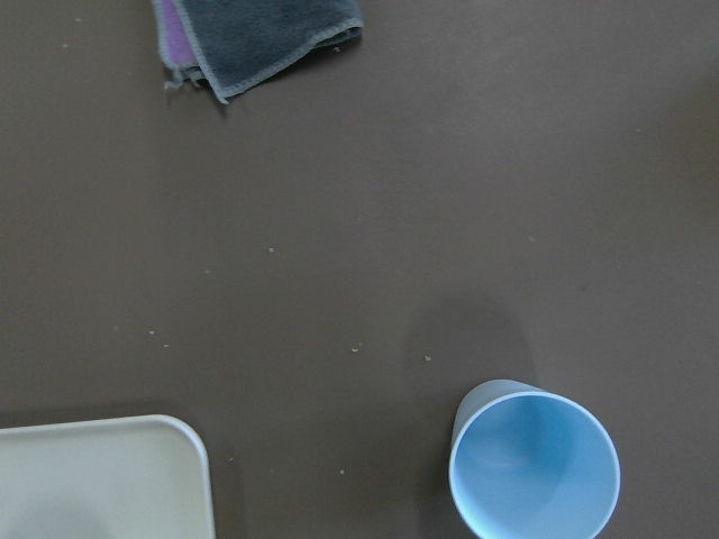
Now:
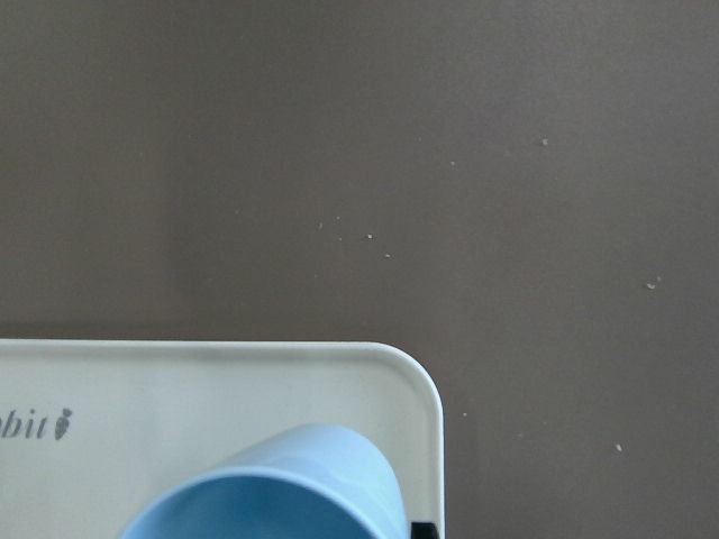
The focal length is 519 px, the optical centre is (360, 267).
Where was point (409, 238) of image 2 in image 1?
[182, 330]
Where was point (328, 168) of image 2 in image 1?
[118, 283]
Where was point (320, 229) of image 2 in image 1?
[117, 330]
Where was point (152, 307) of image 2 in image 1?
out of view
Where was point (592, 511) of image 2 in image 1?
[332, 521]
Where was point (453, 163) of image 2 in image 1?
[208, 270]
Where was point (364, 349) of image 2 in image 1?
[154, 419]
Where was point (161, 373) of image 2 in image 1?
[11, 451]
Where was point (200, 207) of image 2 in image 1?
[28, 321]
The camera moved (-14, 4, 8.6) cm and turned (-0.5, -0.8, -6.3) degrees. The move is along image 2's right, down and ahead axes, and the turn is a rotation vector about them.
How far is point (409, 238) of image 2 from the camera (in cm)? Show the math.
In image 1: (182, 330)
Lens distortion: small
With the camera's turn undone = (182, 330) rotated by (0.5, 0.8, 6.3) degrees = (185, 306)
Parallax in x = 185 - 409 = -224 px
Pixels from centre = 185 - 360 = -175 px
Depth = (focal length · move right - pixels from centre · move ahead) / parallax = (519 · (-14) - (-175) · 8.6) / (-224) = (-7266 - (-1505)) / (-224) = -5761 / (-224) = 25.7 cm
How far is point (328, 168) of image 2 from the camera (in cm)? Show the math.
In image 1: (118, 283)
Lens distortion: small
With the camera's turn undone = (118, 283) rotated by (0.5, 0.8, 6.3) degrees = (127, 252)
Parallax in x = 127 - 328 = -201 px
Pixels from centre = 127 - 360 = -233 px
Depth = (focal length · move right - pixels from centre · move ahead) / parallax = (519 · (-14) - (-233) · 8.6) / (-201) = (-7266 - (-2003.8)) / (-201) = -5262.2 / (-201) = 26.2 cm
